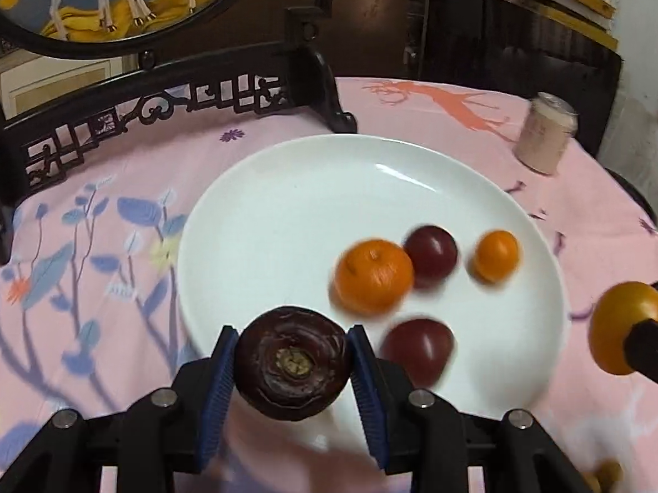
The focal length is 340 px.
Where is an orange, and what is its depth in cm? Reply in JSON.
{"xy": [375, 273], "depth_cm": 17.6}
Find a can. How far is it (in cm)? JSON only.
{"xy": [551, 124], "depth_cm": 28.6}
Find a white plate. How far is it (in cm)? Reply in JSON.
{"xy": [267, 234], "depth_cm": 23.7}
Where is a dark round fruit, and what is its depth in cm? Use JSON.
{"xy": [292, 356], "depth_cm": 10.6}
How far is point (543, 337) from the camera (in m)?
0.161
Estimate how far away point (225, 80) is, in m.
0.319
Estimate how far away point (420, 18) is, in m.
0.822
